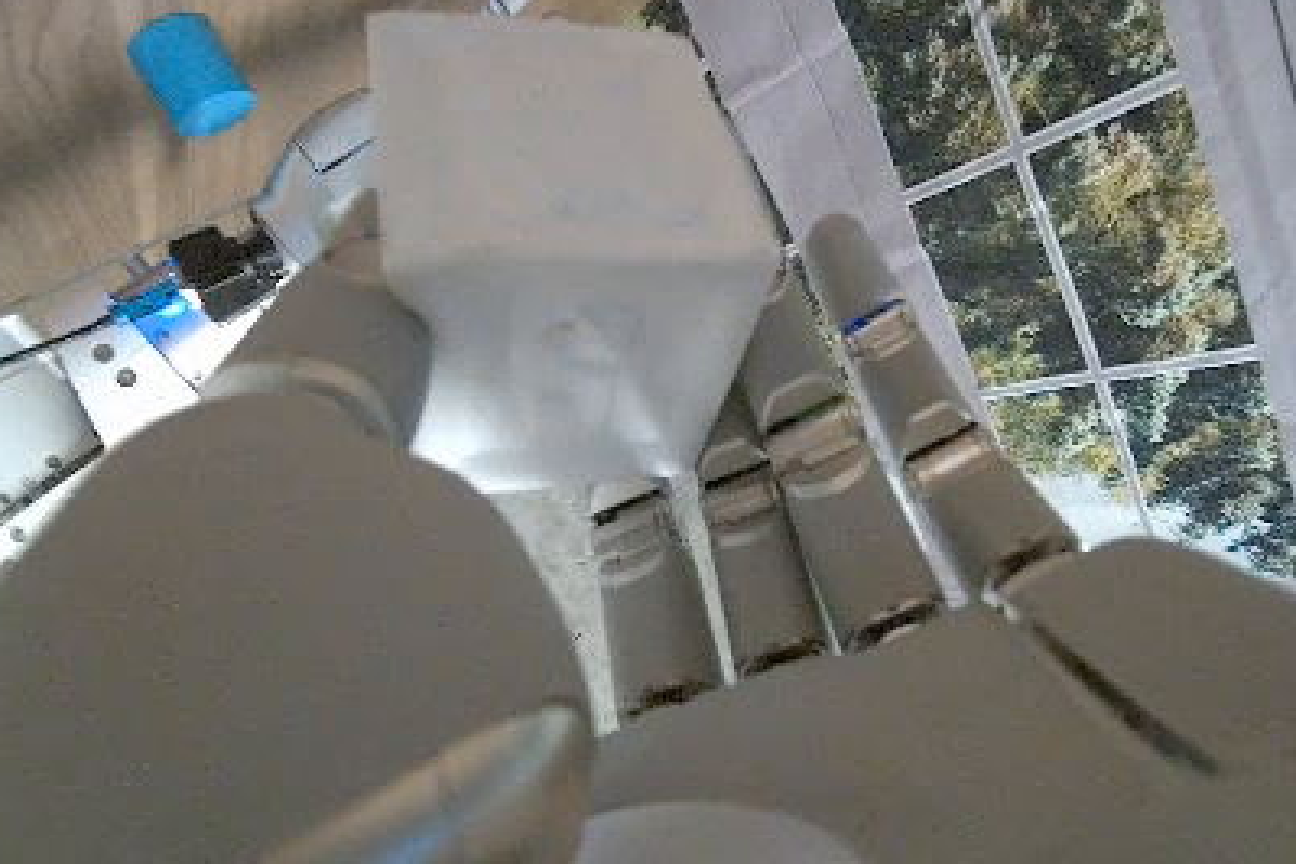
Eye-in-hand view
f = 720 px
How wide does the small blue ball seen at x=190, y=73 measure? around 3.8 centimetres
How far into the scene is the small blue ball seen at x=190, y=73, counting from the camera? around 33.6 centimetres
